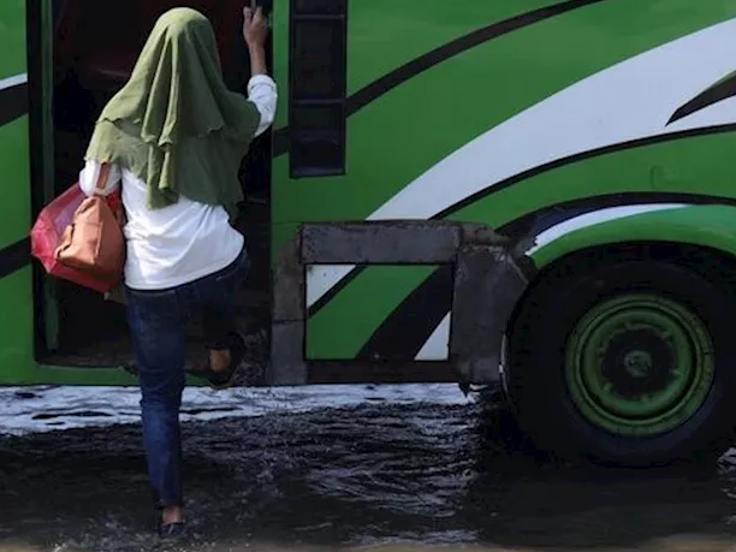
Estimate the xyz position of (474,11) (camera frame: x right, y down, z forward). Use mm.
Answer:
(371, -927, 6459)

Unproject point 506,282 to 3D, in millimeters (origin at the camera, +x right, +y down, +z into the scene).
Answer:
(498, 22, 6609)

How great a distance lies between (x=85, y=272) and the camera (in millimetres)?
5887

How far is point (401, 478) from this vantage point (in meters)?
6.89

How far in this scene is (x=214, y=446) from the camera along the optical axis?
7.28 metres

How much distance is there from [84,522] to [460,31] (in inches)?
85.0

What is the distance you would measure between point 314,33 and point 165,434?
150 cm

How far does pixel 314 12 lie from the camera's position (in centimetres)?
639

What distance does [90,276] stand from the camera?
590 centimetres

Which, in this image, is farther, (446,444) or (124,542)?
(446,444)

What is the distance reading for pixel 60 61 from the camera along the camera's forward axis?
749 cm

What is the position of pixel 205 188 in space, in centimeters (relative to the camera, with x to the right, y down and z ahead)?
(-53, -29, 591)

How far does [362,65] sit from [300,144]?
35 cm

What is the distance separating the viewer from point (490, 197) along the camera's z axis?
6561 mm

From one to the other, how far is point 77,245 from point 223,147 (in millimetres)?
585

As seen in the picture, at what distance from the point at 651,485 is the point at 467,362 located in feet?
2.74

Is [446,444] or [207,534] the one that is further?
[446,444]

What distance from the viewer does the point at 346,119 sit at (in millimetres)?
6471

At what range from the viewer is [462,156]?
21.4 feet

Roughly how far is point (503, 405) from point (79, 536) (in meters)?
2.45
